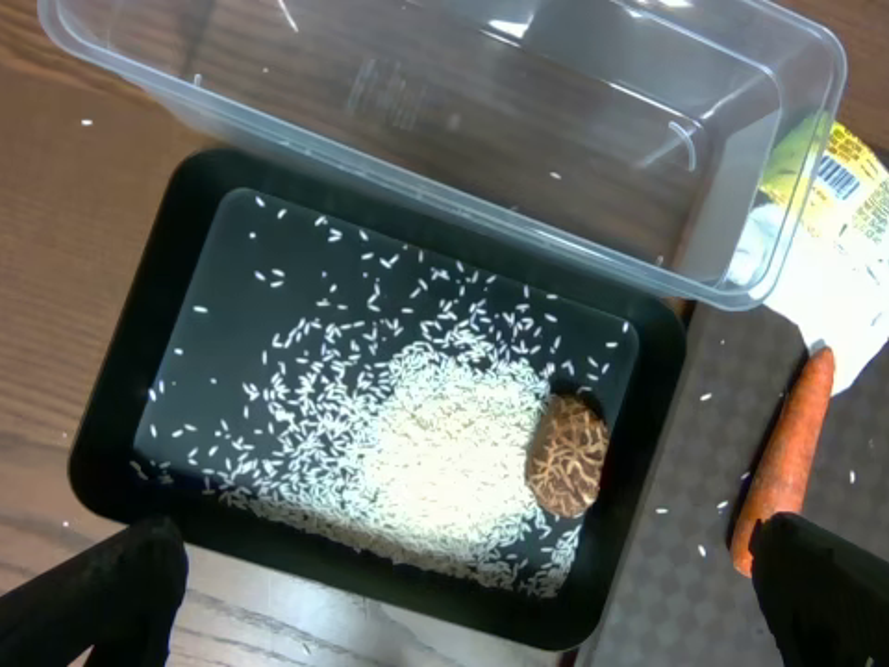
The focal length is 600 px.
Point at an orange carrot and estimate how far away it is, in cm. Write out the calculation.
Pixel: (786, 464)
Endpoints: (746, 575), (830, 350)
Size in pixels = √((830 - 746)² + (575 - 350)²) = 240 px
True size ≈ 13.8 cm
Depth = focal length · true size / size in pixels = 600 · 13.8 / 240 = 34.5 cm
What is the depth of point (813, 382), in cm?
34.2
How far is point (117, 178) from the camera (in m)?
0.32
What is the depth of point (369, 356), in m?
0.33
